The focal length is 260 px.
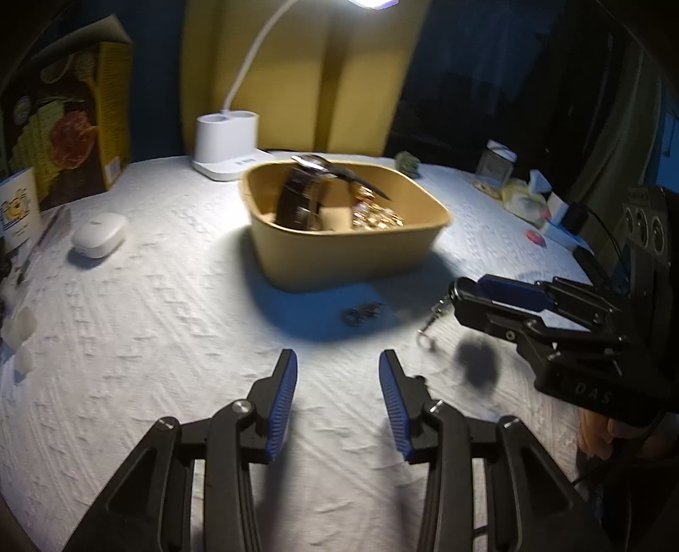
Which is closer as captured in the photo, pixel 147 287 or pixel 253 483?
pixel 253 483

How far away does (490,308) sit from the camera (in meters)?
0.127

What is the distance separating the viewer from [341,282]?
7.45 inches

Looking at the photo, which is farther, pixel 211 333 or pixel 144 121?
pixel 144 121

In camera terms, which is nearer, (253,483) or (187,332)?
(253,483)

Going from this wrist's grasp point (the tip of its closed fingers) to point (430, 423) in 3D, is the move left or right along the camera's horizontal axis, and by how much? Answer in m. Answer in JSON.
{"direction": "right", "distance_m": 0.031}

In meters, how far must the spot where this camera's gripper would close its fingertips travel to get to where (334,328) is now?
0.039

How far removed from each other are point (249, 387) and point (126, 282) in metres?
0.129

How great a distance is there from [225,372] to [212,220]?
0.155 meters

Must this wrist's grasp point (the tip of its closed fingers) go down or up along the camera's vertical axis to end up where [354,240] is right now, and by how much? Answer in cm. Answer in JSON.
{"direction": "up", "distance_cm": 6.4}

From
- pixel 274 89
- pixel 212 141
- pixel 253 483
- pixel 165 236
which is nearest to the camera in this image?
pixel 253 483

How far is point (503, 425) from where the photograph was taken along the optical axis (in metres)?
0.063

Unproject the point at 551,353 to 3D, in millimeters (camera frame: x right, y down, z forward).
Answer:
(99, 29, 86)

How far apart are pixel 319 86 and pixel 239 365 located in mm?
419

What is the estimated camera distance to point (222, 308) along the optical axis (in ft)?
0.523

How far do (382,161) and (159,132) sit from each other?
0.407 m

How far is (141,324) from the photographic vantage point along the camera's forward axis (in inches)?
5.29

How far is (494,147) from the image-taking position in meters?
0.390

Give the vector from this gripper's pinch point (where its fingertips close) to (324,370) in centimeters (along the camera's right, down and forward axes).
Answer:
(-0.6, 1.2, 1.6)

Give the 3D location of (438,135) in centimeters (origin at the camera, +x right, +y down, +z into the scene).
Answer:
(24.1, -36.4, 50.4)

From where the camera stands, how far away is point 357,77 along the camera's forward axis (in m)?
0.314

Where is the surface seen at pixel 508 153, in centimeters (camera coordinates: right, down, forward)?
(34.3, -27.2, 38.2)

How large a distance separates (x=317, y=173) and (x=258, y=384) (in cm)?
14.0

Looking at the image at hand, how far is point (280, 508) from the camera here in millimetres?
88

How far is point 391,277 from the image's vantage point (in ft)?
0.699

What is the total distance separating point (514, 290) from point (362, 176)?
0.598ft

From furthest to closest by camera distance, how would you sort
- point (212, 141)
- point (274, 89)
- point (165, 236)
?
point (274, 89), point (212, 141), point (165, 236)
